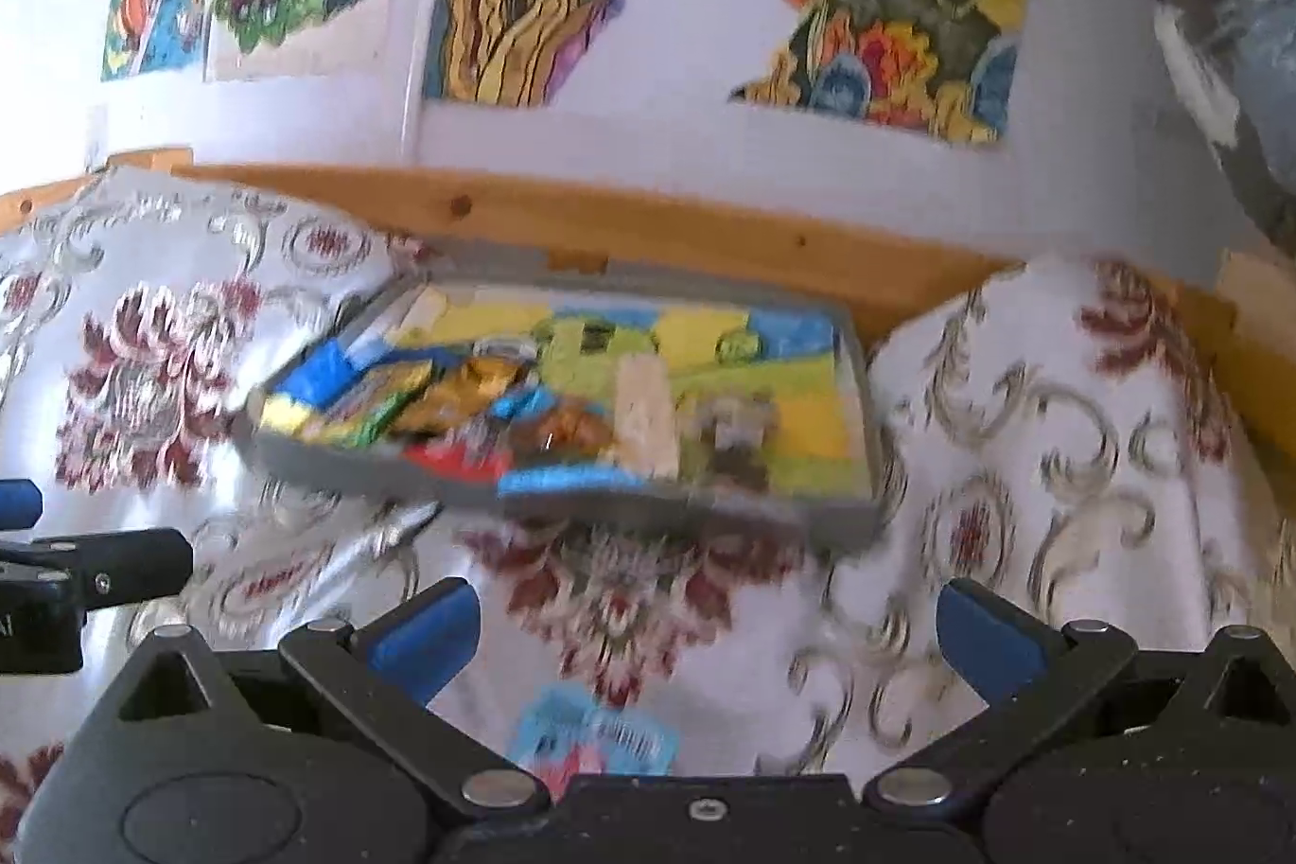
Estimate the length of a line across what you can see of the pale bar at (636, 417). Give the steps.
Real span ≈ 3.4 cm
Edges: (613, 420), (675, 414)
Apparent span = √((675 − 613)² + (420 − 414)²) = 62 px
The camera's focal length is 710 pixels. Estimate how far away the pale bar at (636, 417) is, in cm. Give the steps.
Depth = focal length × real span ÷ apparent span = 710 × 3.4 ÷ 62 = 38.9 cm
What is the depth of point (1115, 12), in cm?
48.6
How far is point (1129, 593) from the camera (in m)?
0.241
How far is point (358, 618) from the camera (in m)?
0.291
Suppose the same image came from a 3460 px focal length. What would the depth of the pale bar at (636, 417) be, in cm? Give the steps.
Depth = focal length × real span ÷ apparent span = 3460 × 3.4 ÷ 62 = 189.7 cm
